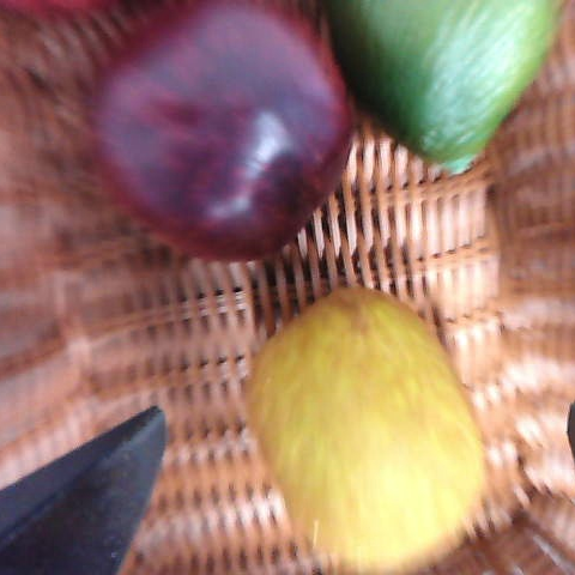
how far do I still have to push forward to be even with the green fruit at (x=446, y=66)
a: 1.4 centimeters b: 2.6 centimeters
b
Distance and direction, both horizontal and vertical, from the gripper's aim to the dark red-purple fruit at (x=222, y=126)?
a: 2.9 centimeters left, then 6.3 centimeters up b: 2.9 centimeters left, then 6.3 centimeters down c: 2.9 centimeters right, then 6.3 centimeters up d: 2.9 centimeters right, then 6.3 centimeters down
a
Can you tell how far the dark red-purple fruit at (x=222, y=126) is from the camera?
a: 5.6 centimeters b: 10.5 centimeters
b
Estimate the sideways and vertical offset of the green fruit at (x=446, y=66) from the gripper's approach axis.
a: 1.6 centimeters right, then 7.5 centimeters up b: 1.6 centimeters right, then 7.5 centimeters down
a
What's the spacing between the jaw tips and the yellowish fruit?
0.3 centimeters
